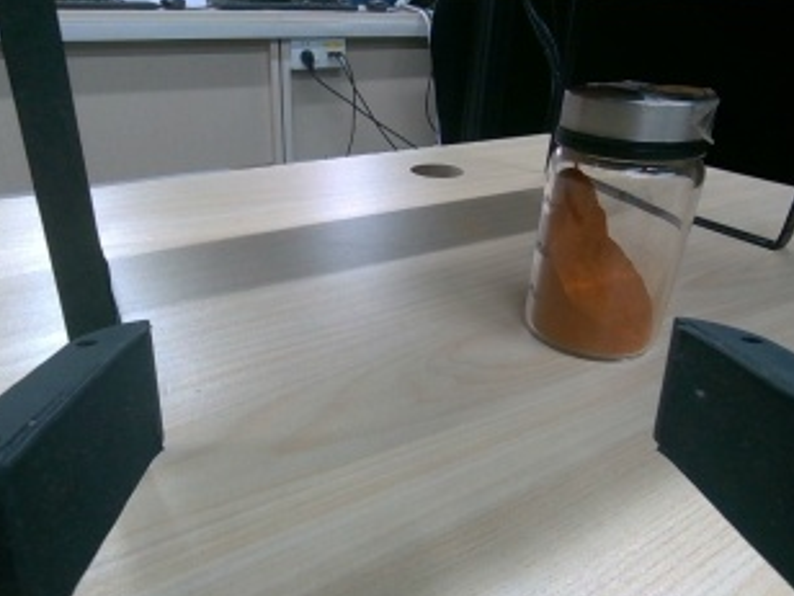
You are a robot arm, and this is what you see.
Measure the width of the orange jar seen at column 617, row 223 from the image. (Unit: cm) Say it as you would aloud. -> six centimetres
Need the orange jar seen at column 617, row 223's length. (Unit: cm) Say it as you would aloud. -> eleven centimetres
